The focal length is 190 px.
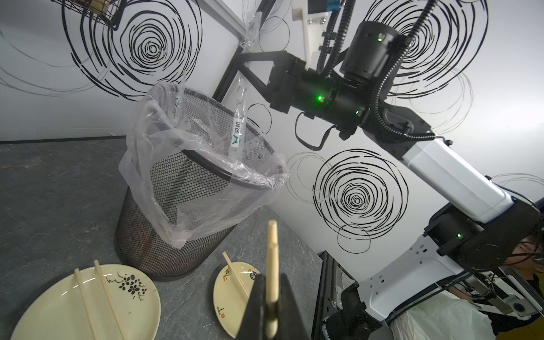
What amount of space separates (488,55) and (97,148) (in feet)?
3.460

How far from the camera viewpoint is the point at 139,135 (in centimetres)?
20.5

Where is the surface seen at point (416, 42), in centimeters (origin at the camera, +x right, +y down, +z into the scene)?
(43.6, -36.1, 56.6)

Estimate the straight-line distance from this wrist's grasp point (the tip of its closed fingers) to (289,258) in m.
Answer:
0.565

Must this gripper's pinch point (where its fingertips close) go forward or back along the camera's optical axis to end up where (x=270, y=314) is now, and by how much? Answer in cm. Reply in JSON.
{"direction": "back", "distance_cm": 2.8}

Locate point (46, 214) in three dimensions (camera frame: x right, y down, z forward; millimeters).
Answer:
(-377, 66, 319)

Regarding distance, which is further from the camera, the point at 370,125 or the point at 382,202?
the point at 382,202

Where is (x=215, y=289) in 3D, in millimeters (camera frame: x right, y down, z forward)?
(-110, 224, 386)

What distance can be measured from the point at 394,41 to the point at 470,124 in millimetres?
536

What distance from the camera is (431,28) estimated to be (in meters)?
0.548

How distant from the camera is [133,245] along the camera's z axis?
1.019 feet

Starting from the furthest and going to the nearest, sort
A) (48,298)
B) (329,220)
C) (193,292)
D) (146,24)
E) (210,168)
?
(329,220)
(146,24)
(193,292)
(48,298)
(210,168)

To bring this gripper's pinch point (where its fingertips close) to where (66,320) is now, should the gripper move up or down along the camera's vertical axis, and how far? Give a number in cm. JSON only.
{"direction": "down", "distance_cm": 13.2}

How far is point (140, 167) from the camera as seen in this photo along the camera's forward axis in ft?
0.728

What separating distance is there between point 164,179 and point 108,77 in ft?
1.313

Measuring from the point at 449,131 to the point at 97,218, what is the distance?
0.924m

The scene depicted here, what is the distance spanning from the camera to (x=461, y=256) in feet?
1.064

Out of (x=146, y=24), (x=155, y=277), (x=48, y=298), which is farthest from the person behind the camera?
(x=146, y=24)

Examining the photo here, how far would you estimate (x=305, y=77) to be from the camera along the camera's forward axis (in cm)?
26.7

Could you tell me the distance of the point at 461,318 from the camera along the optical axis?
1.884ft

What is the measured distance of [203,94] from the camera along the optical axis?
373 millimetres

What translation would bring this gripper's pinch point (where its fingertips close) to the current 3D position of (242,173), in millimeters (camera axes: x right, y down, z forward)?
(-34, -49, 140)

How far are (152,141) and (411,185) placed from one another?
29.38 inches

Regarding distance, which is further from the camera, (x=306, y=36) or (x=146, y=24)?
(x=146, y=24)

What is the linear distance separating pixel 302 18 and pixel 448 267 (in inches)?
18.11

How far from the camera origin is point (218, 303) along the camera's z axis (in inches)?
14.84

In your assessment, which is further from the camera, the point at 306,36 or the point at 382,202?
the point at 382,202
